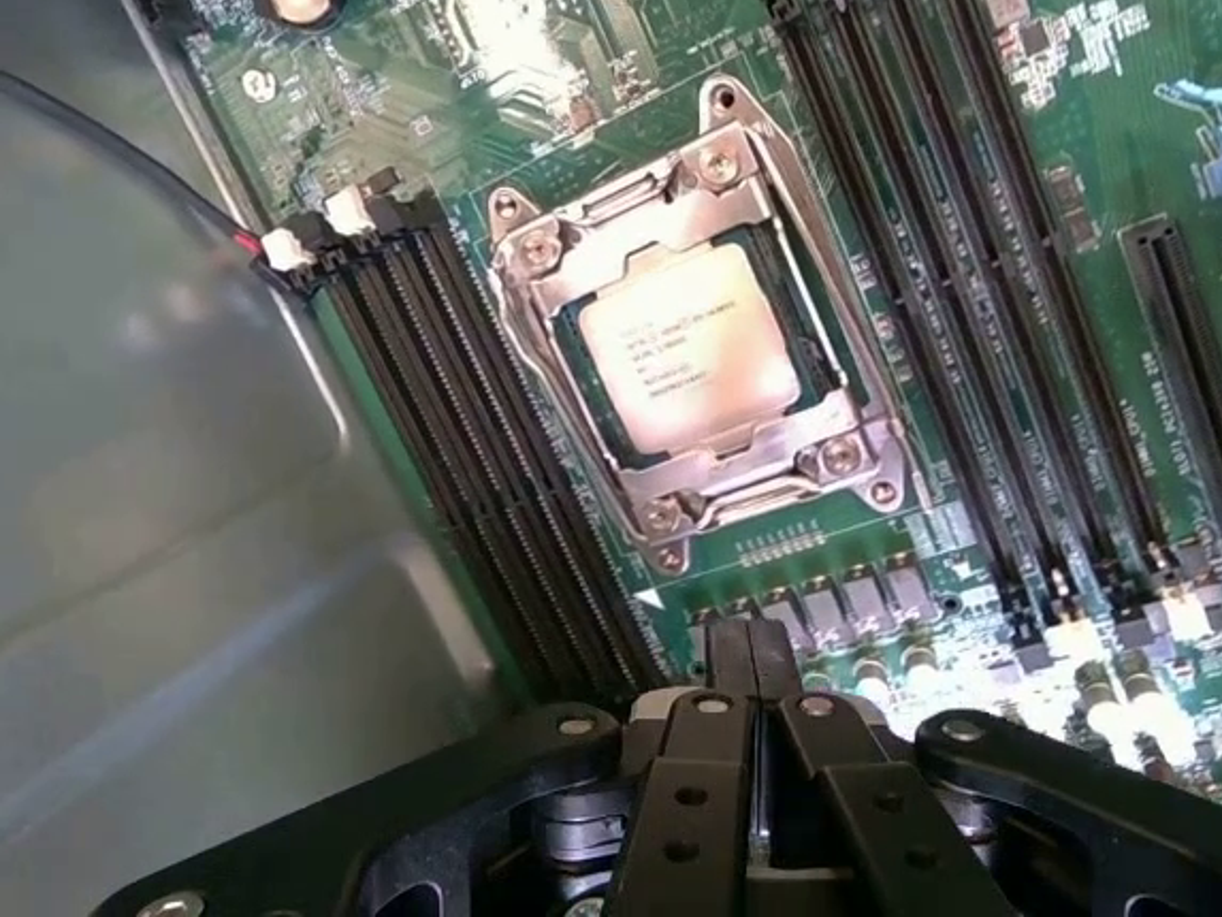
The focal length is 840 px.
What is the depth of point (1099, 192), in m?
0.169
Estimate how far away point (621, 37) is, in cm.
18.3
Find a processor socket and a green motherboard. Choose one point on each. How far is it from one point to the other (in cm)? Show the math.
Processor socket: pixel (685, 318), depth ≈ 18.9 cm
Green motherboard: pixel (527, 43), depth ≈ 18.8 cm
Difference in the image plane ≈ 7.2 cm
Depth difference = 18.9 - 18.8 = 0.1 cm
Straight-line distance = √(difference in the image plane² + depth difference²) = √(7.2² + 0.1²) = 7.2 cm
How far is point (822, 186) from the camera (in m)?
0.180
